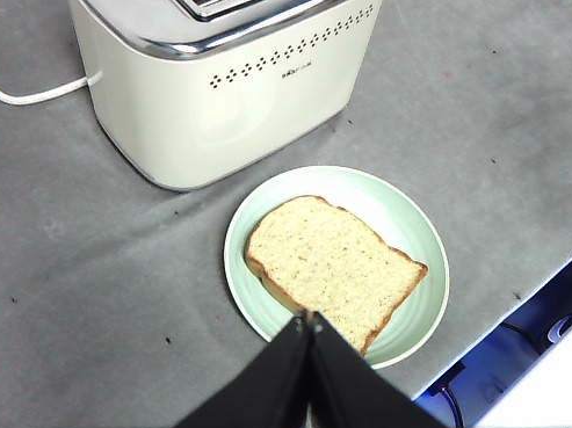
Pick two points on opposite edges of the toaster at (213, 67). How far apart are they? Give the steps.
Real span ~ 24.6 cm
Opposite edges: (84, 67), (360, 67)
Apparent span = 360 - 84 = 276 px
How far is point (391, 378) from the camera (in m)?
0.436
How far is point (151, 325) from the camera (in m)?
0.429
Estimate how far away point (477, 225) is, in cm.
53.2
